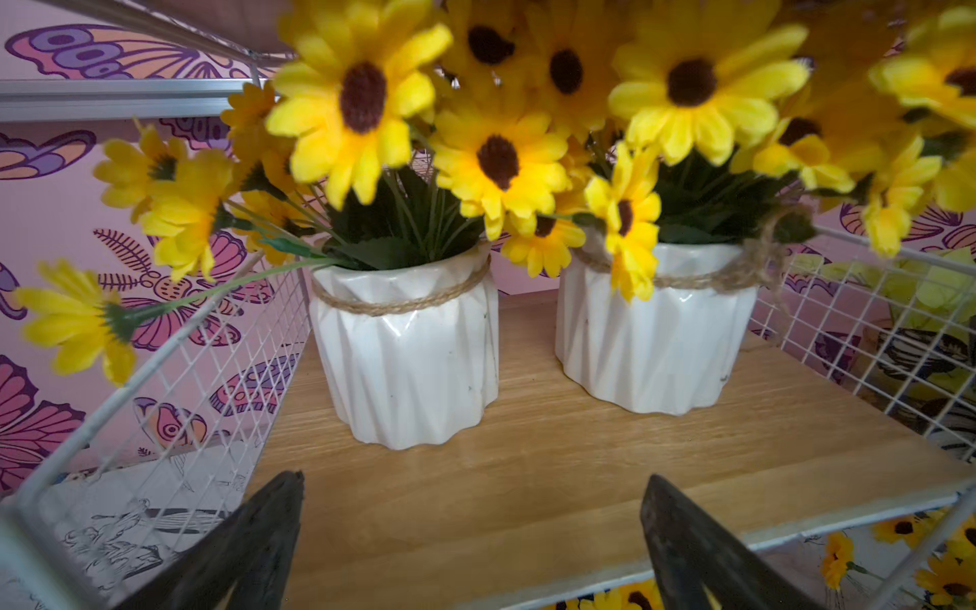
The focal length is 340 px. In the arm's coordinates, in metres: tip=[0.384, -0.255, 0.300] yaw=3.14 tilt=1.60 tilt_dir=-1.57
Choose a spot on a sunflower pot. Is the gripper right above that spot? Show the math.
Sunflower pot: at (412, 365)
Going straight down, the gripper lands at: (474, 579)
Gap right in the image ≈ -0.025 m
Gap up in the image ≈ 0.051 m
Image right, in the arm's axes = (cos(yaw), sin(yaw)) = (cos(3.14), sin(3.14)) = (-1.000, 0.002)
Image up, in the arm's axes = (-sin(yaw), cos(yaw)) = (-0.002, -1.000)
Move = gap right × image right + gap up × image up = -0.025 × (-1.000, 0.002) + 0.051 × (-0.002, -1.000) = (0.025, -0.051) m
Target = tip + move = (0.384, -0.255) + (0.025, -0.051) = (0.409, -0.306) m
Distance to move = √(0.025² + (-0.051)²) = 0.057 m
Lined up (within 0.02 m)? 0.057 ≥ 0.02, so no
